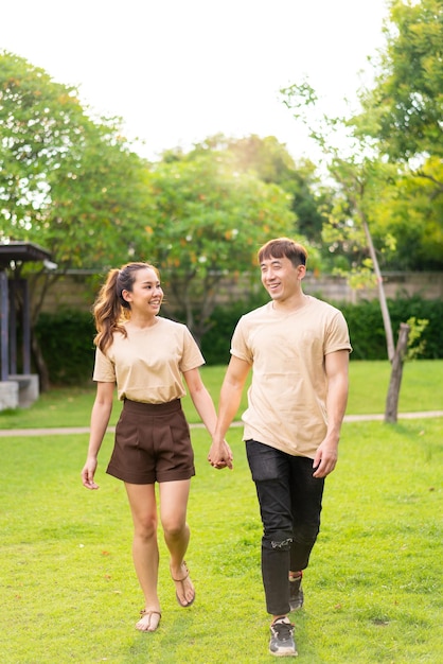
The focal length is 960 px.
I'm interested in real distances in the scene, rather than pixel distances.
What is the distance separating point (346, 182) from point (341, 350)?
8.28m

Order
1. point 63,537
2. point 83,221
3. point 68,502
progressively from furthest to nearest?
point 83,221 → point 68,502 → point 63,537

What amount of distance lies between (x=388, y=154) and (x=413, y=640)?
894 cm

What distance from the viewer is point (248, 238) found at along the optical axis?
19.7 m

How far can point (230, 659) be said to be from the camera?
4.41 m

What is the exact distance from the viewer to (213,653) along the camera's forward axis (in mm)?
4480

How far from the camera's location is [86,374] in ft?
67.7

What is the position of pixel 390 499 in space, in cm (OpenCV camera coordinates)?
(142, 140, 806)

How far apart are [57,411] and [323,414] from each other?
1137 cm

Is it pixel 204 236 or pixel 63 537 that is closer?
pixel 63 537

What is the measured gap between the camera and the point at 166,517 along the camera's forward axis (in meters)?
4.77

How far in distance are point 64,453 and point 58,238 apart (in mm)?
7219

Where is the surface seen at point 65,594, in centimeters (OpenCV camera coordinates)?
(-90, 151, 552)

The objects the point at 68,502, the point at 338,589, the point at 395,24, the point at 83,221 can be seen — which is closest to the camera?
the point at 338,589

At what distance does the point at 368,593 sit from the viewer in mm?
5352

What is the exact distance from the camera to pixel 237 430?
12852 mm

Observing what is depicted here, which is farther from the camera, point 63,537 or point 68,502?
point 68,502

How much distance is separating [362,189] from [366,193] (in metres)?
0.13

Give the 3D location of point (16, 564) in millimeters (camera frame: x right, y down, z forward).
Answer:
(-1330, 1509, 6227)

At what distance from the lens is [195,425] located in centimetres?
1361

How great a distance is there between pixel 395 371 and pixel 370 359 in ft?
34.9

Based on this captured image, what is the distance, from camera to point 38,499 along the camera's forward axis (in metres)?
8.50

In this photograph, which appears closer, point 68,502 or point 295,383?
point 295,383
